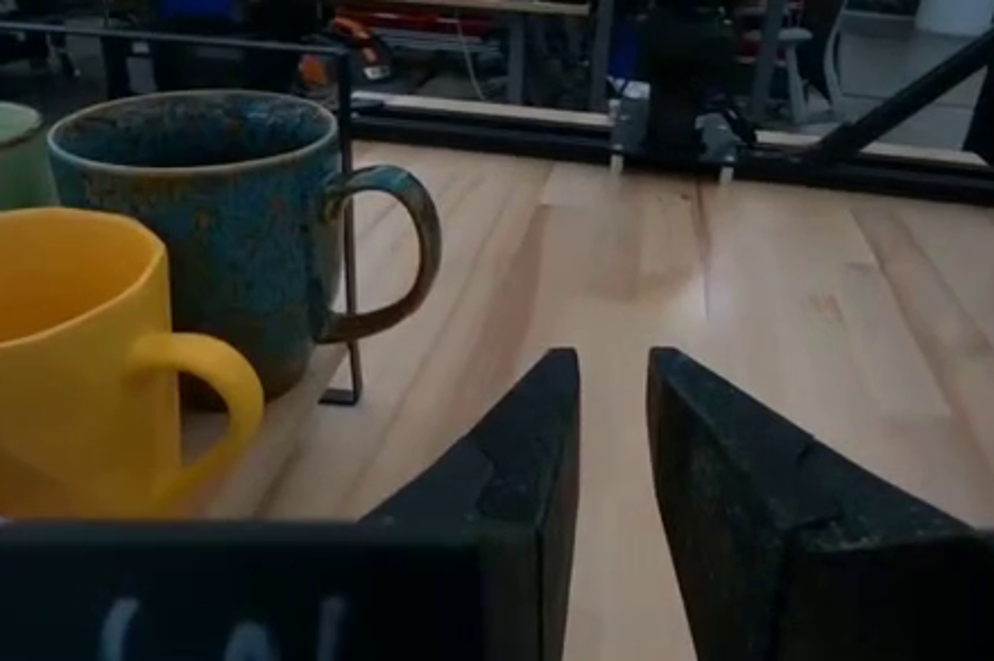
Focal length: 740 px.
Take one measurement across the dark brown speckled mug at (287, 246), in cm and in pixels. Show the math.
Actual size ~ 13.8 cm
Endpoints: (125, 101), (380, 329)
Size in pixels = sqrt((380 - 125)**2 + (329 - 101)**2) = 342 px
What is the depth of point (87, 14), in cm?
327.8
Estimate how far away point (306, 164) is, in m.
0.262
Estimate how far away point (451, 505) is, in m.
0.062
